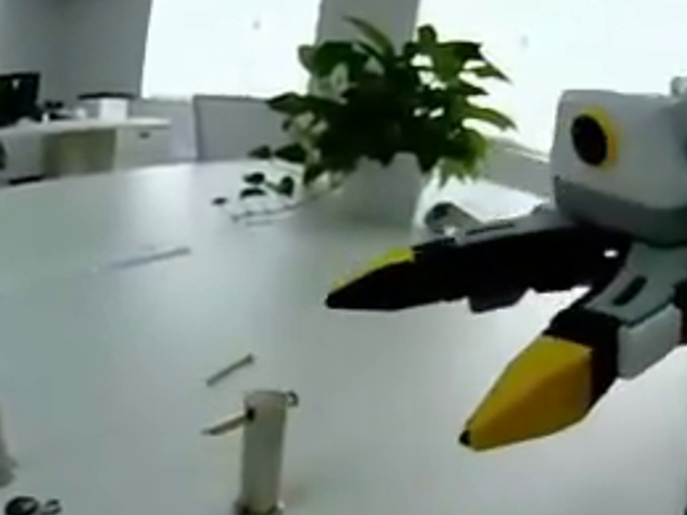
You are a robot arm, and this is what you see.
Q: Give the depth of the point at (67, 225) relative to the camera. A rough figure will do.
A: 29in
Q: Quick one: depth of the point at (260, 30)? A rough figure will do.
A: 136in
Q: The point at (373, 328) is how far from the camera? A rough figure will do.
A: 20in
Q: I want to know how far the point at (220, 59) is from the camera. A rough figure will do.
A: 146in
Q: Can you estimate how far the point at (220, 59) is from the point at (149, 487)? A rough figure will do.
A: 151in
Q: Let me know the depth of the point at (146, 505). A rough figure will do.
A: 10in
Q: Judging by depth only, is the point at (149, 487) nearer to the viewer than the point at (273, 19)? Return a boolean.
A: True
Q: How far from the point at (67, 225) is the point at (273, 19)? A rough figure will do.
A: 120in
